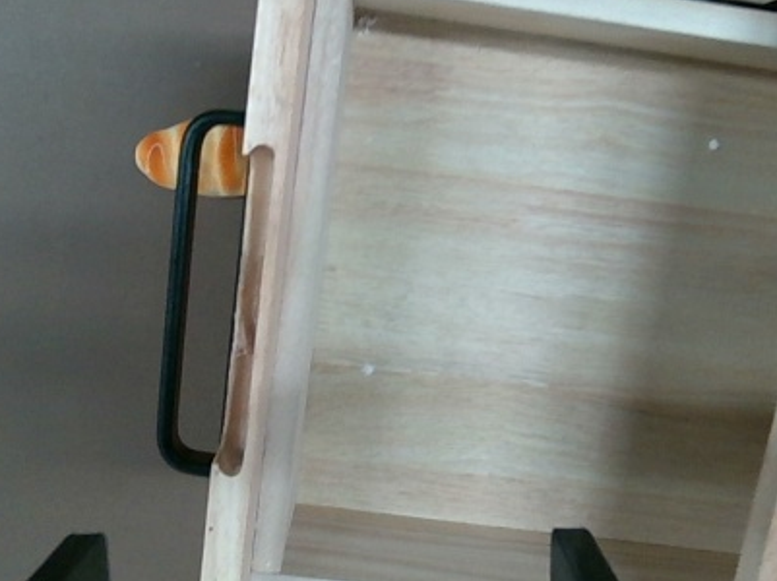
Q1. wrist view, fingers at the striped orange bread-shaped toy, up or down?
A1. up

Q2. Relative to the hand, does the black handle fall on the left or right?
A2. left

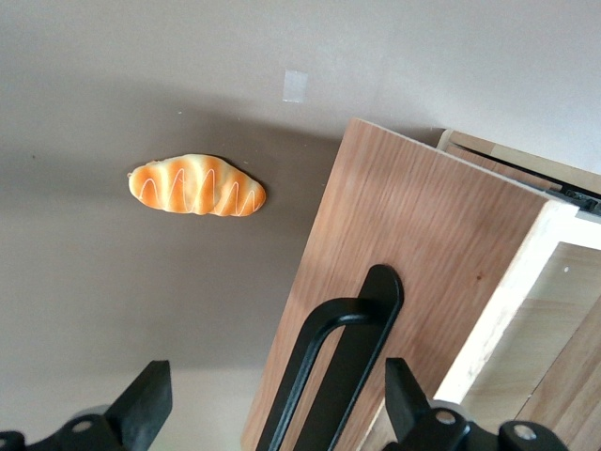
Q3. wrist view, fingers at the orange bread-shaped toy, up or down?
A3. up

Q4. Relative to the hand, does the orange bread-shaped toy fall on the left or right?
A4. left

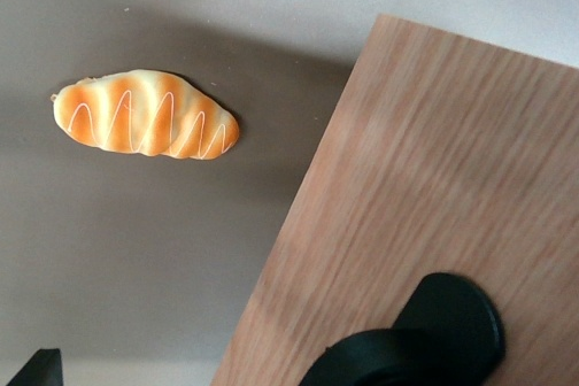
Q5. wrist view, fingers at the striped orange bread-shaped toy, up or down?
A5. up

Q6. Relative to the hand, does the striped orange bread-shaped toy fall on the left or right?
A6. left

